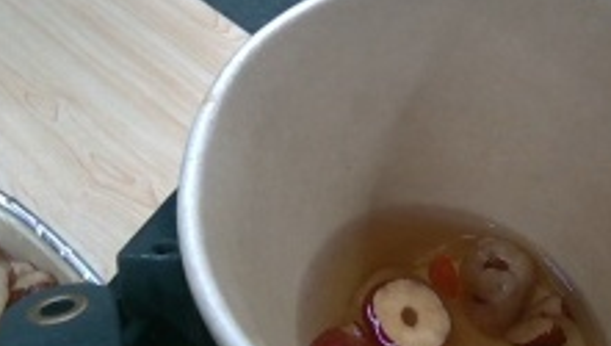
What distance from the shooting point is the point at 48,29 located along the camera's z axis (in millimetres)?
491

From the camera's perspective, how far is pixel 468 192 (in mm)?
137

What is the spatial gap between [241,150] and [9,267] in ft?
0.49

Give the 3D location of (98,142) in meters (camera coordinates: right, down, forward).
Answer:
(-0.133, -0.021, 0.421)

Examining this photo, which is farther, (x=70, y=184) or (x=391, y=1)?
(x=70, y=184)

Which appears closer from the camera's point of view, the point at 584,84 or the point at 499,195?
the point at 584,84

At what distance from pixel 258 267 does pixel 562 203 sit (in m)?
0.07

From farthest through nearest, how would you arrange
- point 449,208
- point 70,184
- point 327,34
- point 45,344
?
1. point 70,184
2. point 449,208
3. point 327,34
4. point 45,344

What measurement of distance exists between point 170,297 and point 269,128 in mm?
29

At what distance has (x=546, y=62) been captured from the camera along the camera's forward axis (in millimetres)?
101

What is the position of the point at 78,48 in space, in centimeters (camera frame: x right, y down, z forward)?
(-16.8, -9.5, 48.2)

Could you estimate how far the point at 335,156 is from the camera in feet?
0.38

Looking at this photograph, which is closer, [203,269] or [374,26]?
[203,269]

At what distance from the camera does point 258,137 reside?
0.09 m

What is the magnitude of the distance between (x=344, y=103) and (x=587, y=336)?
2.72 inches

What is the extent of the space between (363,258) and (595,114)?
6.0 cm

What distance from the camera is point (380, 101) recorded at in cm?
11.3

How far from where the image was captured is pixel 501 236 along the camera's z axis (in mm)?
139

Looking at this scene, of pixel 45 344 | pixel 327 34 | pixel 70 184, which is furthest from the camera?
pixel 70 184

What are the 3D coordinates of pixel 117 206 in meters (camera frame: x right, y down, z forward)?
(-0.111, 0.019, 0.388)

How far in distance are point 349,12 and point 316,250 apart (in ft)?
0.16

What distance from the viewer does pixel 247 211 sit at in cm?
9.0

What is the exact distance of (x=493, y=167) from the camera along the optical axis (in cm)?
12.9
